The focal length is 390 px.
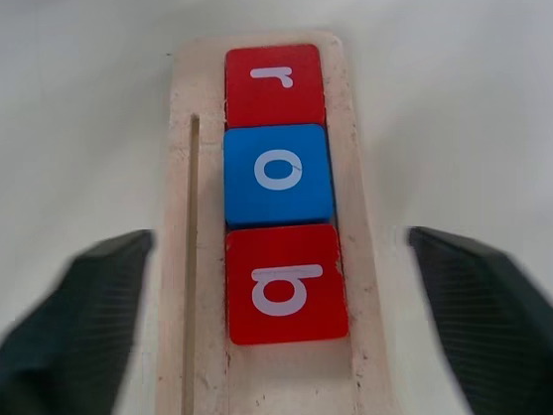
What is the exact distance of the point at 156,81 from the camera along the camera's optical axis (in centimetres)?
14.2

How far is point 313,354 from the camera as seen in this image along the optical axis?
103mm

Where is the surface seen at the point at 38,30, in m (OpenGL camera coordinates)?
(-0.097, 0.072, -0.155)

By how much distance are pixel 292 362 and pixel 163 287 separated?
0.135ft

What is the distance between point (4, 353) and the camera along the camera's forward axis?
0.194 feet

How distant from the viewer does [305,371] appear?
102mm

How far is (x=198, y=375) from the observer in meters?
0.100

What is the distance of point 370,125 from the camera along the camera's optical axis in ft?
0.433

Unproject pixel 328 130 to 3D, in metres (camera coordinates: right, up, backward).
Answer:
(0.016, 0.024, -0.124)

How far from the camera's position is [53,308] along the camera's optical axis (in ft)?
0.205

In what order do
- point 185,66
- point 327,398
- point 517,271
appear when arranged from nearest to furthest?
1. point 517,271
2. point 327,398
3. point 185,66

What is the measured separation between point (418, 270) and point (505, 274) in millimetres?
27

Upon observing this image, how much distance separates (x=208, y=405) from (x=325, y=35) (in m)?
0.124

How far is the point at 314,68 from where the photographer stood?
0.425ft

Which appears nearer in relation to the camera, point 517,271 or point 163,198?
point 517,271

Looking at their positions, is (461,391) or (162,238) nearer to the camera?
(461,391)

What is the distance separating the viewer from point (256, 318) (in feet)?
0.318

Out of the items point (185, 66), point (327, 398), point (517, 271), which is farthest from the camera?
point (185, 66)

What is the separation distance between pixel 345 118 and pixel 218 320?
0.073m

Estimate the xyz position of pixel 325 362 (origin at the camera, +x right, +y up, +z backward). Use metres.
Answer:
(0.013, -0.041, -0.102)

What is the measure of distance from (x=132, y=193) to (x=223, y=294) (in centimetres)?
4.8

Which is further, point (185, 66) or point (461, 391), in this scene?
point (185, 66)

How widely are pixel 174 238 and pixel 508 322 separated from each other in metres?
0.085
